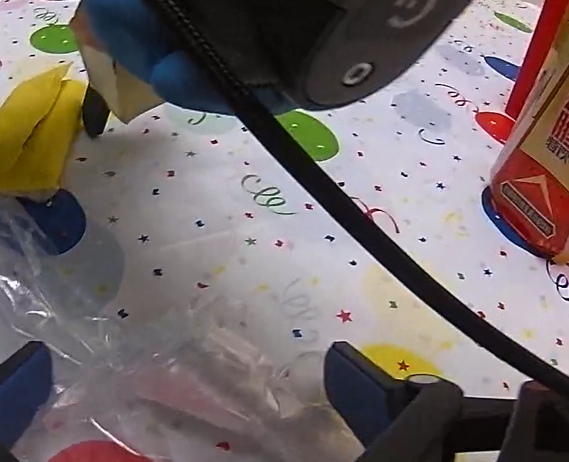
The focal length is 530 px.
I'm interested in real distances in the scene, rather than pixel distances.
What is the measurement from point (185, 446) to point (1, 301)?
84mm

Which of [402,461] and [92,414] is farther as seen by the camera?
[92,414]

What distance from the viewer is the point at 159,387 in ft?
0.524

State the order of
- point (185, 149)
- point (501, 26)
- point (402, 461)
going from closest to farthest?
point (402, 461) < point (185, 149) < point (501, 26)

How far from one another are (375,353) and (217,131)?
142 millimetres

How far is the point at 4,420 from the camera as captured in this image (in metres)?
0.095

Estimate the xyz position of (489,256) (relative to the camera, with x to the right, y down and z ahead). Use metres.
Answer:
(0.097, 0.012, 0.238)

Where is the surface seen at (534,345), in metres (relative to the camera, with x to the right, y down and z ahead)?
(0.107, 0.047, 0.204)

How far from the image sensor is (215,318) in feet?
0.604

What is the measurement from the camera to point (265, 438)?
0.508 ft

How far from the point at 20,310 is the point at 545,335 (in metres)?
0.210

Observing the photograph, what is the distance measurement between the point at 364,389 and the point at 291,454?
5.0 centimetres

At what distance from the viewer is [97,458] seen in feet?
0.451

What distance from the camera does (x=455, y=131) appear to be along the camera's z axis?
0.320 m

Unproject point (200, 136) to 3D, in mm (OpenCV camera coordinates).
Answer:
(-41, -47, 262)

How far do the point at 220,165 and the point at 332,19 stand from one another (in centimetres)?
18.3

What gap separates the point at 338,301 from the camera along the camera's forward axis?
0.201 meters

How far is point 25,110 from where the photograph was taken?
8.54 inches

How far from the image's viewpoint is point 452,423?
88mm

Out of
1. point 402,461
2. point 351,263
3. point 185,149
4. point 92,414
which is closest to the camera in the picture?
point 402,461

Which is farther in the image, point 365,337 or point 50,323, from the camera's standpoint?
point 365,337

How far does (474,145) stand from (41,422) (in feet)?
0.906

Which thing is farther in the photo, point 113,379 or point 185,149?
point 185,149
